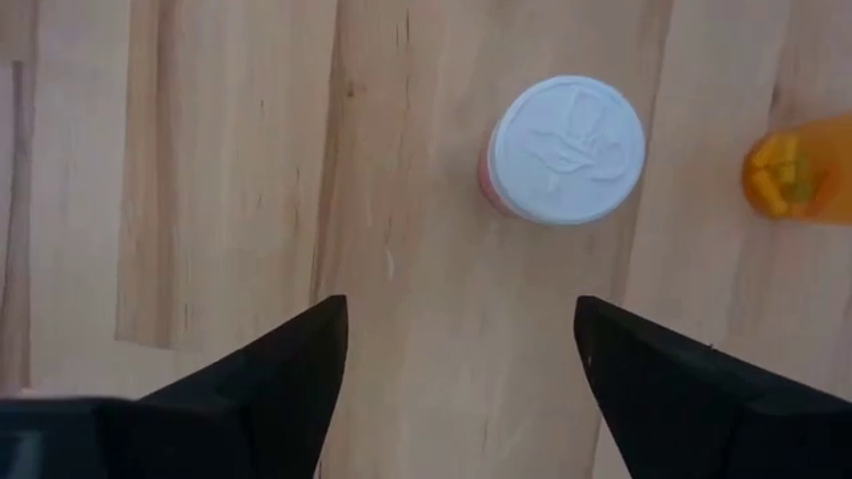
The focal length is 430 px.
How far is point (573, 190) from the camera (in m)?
0.115
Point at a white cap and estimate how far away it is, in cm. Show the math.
Location: (566, 152)
Endpoints: (489, 150), (644, 150)
Apparent size = 644 - 489 = 155 px
Actual size ≈ 4.1 cm
Depth = focal length * actual size / apparent size = 430 * 4.1 / 155 = 11.4 cm
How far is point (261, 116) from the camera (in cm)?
19.3
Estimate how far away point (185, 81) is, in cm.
19.2
